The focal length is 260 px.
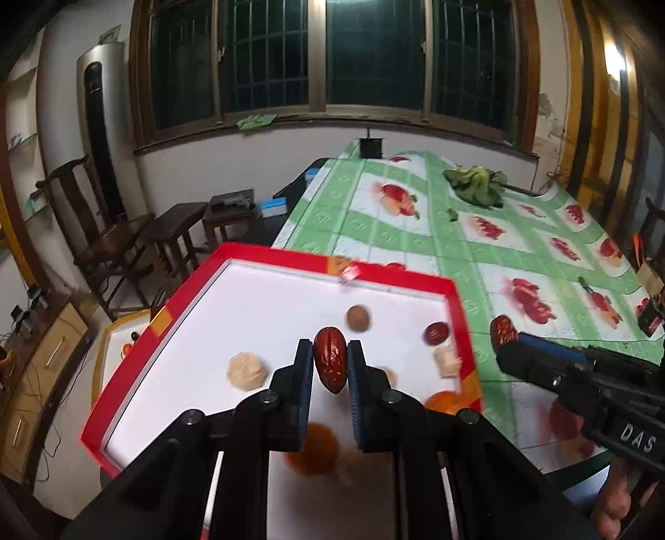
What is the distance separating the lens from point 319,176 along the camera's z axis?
44.2cm

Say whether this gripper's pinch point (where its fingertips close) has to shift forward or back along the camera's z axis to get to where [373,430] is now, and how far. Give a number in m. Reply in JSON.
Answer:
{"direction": "back", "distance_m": 0.066}

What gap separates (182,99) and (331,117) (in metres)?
1.08

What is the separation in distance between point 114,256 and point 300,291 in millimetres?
1248

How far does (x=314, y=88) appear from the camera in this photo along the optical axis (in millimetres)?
1159

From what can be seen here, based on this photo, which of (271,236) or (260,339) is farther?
(271,236)

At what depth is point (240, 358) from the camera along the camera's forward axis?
171 mm

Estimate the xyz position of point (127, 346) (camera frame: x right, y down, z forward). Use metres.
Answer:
(-0.527, 0.169, 0.499)

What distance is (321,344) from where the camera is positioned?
4.59 inches

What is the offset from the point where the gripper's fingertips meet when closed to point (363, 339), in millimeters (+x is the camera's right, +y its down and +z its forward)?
(29, 15, 85)

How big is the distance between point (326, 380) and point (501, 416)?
16.3 cm

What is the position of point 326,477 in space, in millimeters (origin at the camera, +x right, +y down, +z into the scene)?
(-2, 120, 124)

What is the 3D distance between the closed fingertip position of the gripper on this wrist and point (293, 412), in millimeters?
59

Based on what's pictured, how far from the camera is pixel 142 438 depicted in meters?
0.13

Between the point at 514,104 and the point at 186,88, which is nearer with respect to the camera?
the point at 514,104

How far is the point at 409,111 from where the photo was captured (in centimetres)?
119.3

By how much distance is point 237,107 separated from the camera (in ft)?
4.38

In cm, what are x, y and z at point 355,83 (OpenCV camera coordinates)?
(14.8, -116.0, 117.1)

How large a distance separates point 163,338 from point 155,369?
0.03m

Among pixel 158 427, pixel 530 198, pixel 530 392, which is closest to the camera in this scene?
pixel 158 427

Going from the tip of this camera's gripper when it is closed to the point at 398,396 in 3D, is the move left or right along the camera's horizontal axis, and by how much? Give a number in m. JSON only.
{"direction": "right", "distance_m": 0.023}

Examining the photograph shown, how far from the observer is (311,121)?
118.9 cm

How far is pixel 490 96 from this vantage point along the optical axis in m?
1.07

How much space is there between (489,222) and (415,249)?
0.22 meters

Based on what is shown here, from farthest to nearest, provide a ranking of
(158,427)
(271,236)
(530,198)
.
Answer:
(530,198) > (271,236) > (158,427)

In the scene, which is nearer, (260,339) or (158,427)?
(158,427)

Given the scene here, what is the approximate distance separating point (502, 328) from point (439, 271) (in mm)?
197
